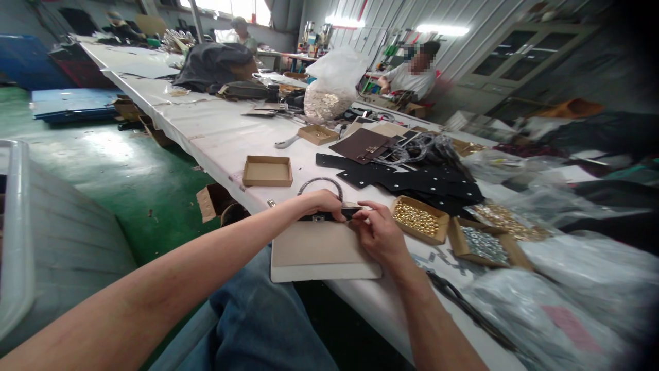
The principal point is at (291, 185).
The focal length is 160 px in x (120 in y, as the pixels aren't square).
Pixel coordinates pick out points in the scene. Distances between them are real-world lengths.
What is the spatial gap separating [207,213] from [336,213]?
83.3 centimetres

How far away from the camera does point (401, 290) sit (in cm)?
28.3

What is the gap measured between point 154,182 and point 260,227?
1663 millimetres

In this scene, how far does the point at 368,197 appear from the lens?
0.52 meters

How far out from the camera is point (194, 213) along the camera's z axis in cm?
116.1

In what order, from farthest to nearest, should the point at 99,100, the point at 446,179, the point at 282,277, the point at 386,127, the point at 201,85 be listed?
1. the point at 99,100
2. the point at 201,85
3. the point at 386,127
4. the point at 446,179
5. the point at 282,277

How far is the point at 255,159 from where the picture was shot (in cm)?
56.2

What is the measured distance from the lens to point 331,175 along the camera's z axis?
57.6 centimetres

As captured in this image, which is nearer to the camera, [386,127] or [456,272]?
[456,272]

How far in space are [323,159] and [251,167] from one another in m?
0.30

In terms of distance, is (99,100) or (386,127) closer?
(386,127)

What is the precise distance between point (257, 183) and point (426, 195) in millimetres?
523

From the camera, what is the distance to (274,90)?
1.06 meters

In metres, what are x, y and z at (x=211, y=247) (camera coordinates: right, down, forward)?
(-0.094, 0.097, 0.187)

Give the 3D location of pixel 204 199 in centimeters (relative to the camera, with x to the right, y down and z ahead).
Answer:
(-53.8, 12.3, 99.2)

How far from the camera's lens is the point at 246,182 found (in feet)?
1.62

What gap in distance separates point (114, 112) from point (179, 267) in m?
2.91

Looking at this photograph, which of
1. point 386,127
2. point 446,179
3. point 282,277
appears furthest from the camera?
point 386,127

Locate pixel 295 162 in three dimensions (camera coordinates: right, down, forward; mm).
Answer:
(18, -114, 625)

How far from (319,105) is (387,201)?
0.78 metres

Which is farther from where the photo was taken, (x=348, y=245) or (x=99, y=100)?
(x=99, y=100)

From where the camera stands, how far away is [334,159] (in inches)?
26.14

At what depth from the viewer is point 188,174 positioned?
147.4 cm
